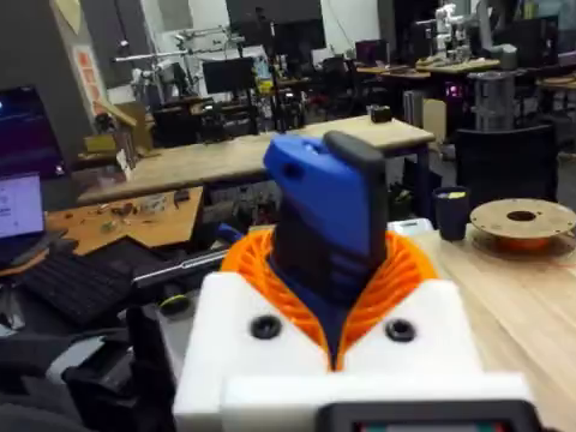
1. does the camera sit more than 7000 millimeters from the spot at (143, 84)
no
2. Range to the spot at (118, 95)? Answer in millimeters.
4808 millimeters
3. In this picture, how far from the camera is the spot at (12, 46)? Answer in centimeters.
309.9 centimeters
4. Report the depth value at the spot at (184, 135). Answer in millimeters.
4071 millimeters
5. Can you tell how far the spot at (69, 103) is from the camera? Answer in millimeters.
3217 millimeters
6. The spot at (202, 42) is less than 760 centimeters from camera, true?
yes
